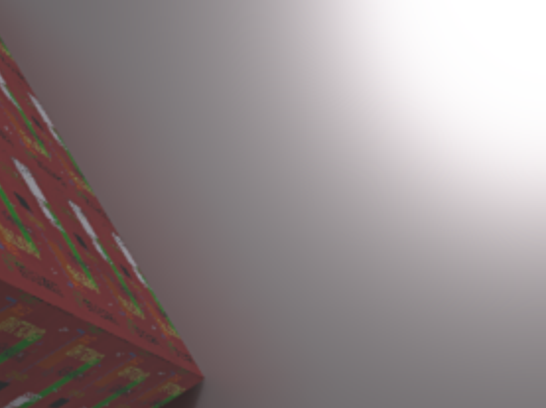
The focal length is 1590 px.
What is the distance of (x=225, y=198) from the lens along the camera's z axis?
0.549 m

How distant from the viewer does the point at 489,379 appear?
526 millimetres

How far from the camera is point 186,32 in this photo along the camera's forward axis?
0.562 meters

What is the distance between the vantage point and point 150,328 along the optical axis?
481mm

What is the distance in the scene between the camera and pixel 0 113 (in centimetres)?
45.1

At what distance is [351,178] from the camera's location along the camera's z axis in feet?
1.787

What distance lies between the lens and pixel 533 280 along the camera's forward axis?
53.0 centimetres
